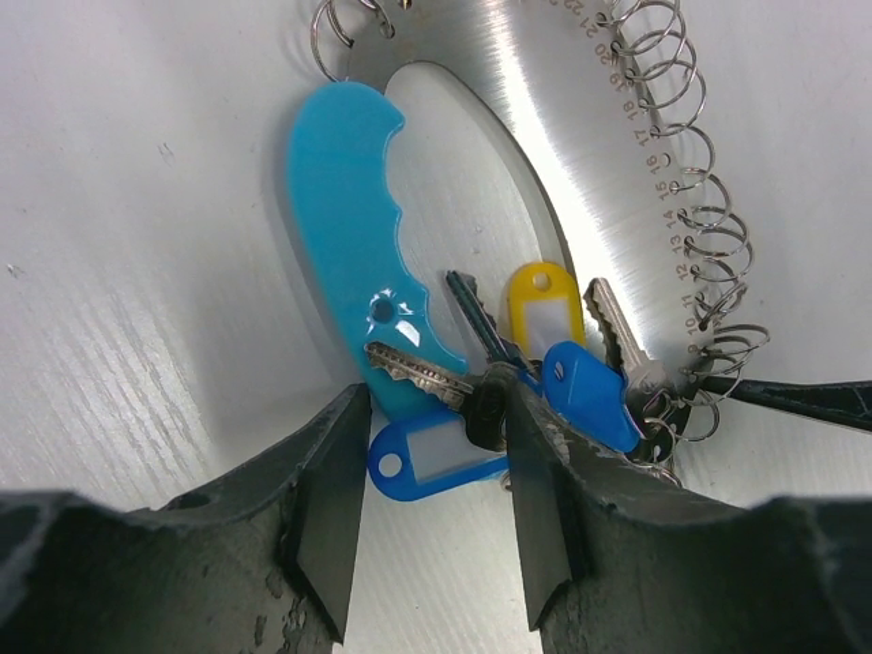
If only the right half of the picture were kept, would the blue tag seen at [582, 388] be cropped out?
No.
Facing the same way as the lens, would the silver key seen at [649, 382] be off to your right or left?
Right.
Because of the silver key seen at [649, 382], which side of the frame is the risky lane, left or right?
Right.
